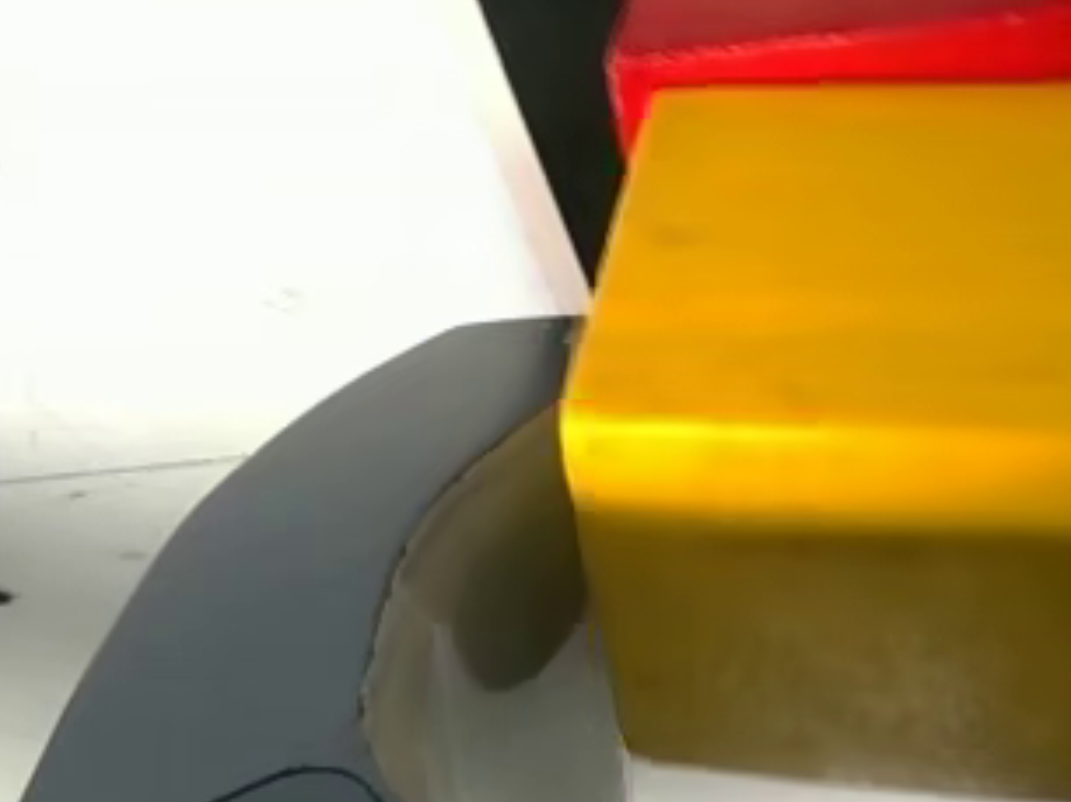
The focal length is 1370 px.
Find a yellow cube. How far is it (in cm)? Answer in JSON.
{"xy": [901, 418], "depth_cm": 8.1}
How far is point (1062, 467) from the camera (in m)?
0.079
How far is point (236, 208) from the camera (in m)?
0.182
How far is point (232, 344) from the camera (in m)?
0.201
